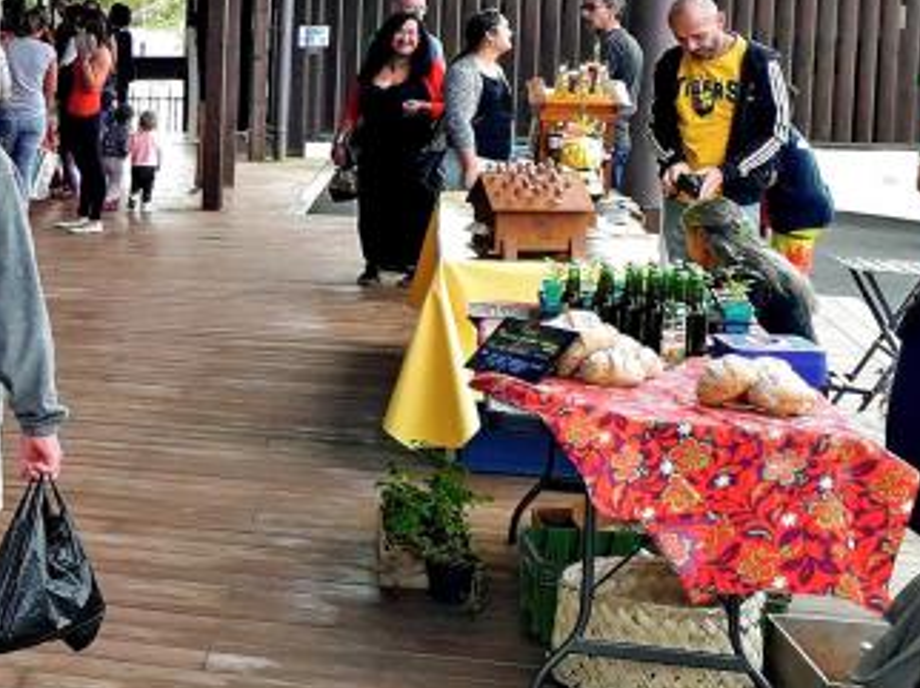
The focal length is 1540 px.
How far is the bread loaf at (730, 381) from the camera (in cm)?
312.3
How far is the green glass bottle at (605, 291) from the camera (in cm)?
381.4
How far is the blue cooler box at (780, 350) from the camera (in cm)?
362.2
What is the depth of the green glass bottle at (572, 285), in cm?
392.7
